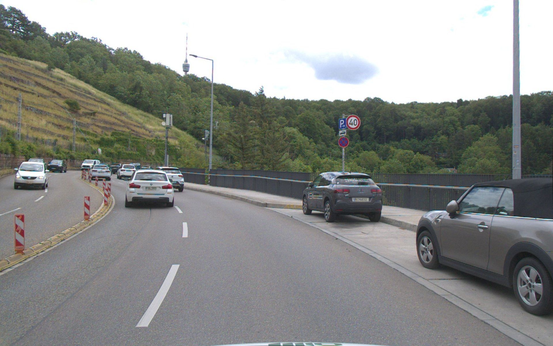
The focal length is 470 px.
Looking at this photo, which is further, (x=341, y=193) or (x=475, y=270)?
(x=341, y=193)

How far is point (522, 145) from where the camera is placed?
41.9 feet

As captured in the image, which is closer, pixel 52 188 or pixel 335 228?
pixel 335 228

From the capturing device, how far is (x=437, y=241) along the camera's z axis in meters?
7.36

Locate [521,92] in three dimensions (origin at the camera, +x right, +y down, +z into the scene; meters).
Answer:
(6.70, -2.05, 12.97)

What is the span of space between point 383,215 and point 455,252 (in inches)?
307

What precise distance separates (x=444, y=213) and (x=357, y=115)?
1196cm

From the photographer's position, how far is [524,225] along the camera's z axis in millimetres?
5367

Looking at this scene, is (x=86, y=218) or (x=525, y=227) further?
(x=86, y=218)

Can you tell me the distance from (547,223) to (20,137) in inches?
2442

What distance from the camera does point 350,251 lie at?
886 cm

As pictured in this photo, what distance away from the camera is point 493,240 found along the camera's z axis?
5834 millimetres

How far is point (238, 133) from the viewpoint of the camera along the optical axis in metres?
50.6

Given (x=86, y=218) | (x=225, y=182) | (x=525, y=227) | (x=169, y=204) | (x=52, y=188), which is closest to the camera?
(x=525, y=227)

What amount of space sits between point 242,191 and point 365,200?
15.6 metres

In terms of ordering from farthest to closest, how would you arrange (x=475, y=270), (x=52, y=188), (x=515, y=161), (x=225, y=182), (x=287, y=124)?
(x=287, y=124) → (x=225, y=182) → (x=52, y=188) → (x=515, y=161) → (x=475, y=270)

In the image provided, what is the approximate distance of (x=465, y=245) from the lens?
6578 millimetres

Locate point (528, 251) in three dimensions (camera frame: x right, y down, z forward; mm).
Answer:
(2864, 894, 5385)

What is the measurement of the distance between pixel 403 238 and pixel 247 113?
1754 inches

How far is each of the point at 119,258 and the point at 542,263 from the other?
21.3ft

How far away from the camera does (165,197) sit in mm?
17373

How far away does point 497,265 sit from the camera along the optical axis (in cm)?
581

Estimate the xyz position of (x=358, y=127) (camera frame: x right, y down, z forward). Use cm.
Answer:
(354, -184, 2121)
